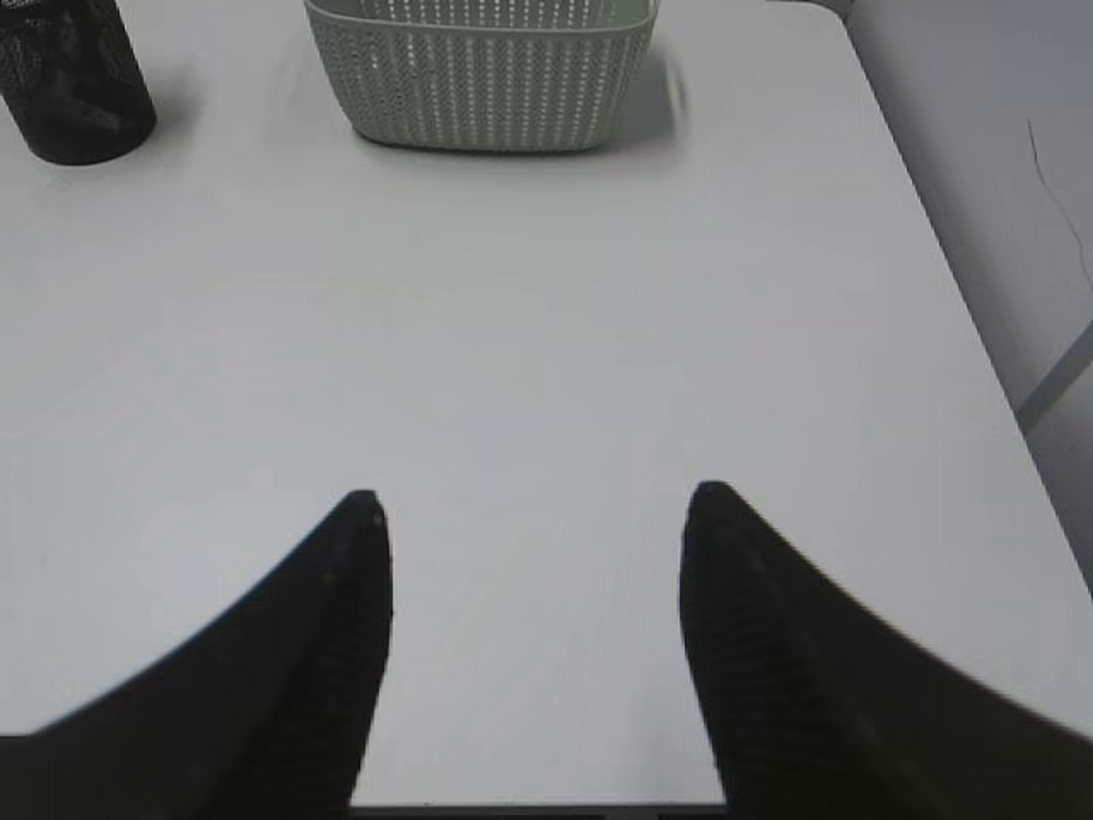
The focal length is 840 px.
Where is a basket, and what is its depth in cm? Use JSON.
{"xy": [461, 76], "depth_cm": 46.2}
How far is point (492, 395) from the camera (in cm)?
40.1
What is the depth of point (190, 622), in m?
0.33
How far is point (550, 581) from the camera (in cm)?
34.5
